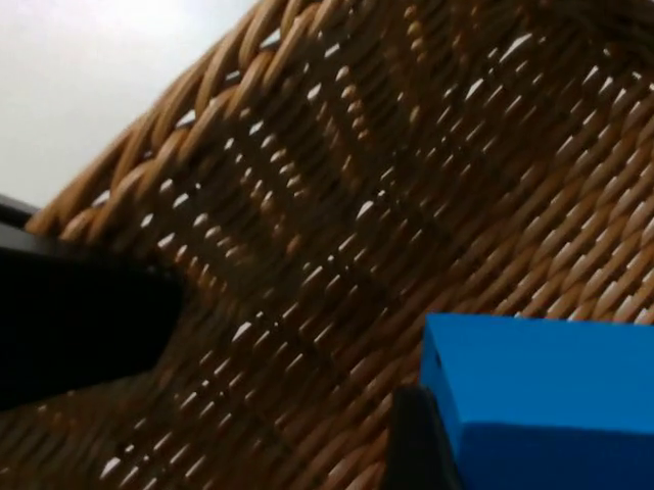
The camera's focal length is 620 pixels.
**What depth does the camera see point (63, 198) at? Answer in cm. A rough figure will do. Tell me briefly.**
Roughly 12 centimetres from the viewpoint.

**What depth does the camera see point (293, 139) at? Answer in cm. A rough figure will do. Tell me briefly.**
Roughly 16 centimetres from the viewpoint.

**What depth does the camera see point (298, 76) at? Answer in cm. A rough figure will do. Tell me briefly.**
Roughly 15 centimetres from the viewpoint.

**What depth does the camera see point (150, 381) at? Answer in cm. A rough figure will do. Tell me briefly.**
Roughly 17 centimetres from the viewpoint.

**What depth does the camera see point (118, 227) at? Answer in cm. A rough figure will do. Tell me briefly.**
Roughly 13 centimetres from the viewpoint.

